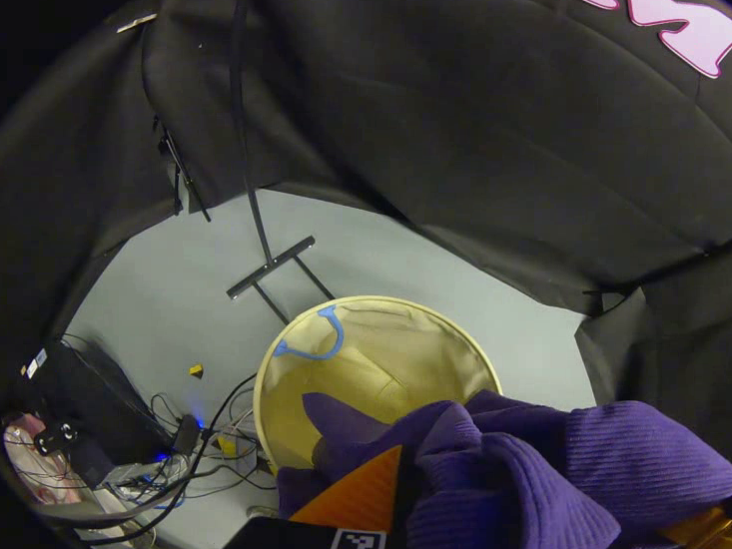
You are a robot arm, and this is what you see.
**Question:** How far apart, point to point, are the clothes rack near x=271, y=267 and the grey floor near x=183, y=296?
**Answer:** About 28.0 centimetres.

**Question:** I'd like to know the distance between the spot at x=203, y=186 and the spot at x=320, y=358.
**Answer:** About 79.4 centimetres.

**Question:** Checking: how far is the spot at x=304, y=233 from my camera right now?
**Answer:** About 89.8 centimetres.

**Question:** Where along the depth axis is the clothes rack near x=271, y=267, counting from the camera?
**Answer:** About 82.9 centimetres.

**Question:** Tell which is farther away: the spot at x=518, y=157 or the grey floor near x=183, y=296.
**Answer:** The grey floor near x=183, y=296.

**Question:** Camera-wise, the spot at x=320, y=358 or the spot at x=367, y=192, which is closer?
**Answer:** The spot at x=320, y=358.

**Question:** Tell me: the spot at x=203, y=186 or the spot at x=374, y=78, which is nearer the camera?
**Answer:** The spot at x=374, y=78.

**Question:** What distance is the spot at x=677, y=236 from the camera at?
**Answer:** About 46.6 centimetres.

